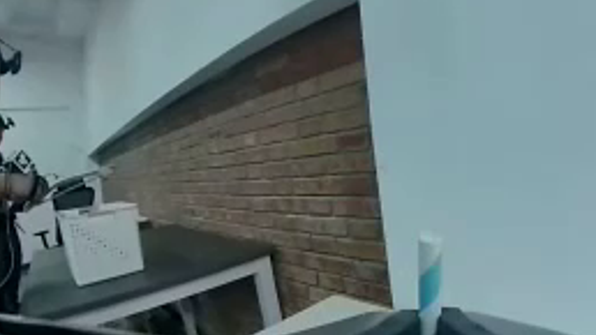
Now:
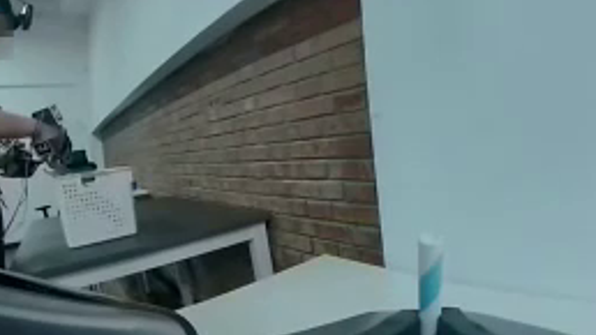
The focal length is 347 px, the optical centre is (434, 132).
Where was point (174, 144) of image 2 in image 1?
[174, 173]
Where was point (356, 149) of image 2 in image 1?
[360, 187]
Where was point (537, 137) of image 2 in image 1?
[536, 194]
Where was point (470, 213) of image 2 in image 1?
[475, 262]
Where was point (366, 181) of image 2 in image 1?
[369, 218]
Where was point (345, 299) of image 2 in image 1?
out of view
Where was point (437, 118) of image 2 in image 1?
[442, 173]
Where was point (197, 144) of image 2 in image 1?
[198, 175]
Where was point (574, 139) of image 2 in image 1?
[571, 197]
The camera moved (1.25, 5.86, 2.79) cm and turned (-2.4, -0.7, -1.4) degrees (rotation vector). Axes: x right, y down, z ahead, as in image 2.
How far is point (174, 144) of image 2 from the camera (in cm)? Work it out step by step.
Same point in image 1: (174, 173)
Lens distortion: too large to triangulate
Estimated depth ≈ 164.6 cm
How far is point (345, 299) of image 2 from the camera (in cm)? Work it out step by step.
Same point in image 1: out of view, so can't triangulate
Estimated depth ≈ 45.4 cm
